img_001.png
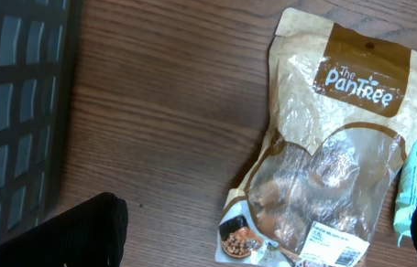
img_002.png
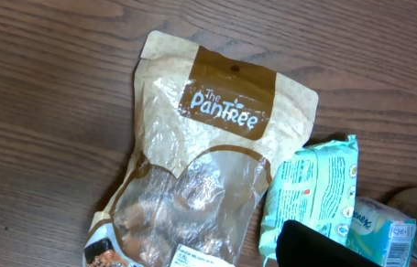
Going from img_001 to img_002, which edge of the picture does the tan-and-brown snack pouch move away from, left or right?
right
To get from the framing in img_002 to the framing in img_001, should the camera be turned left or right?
left
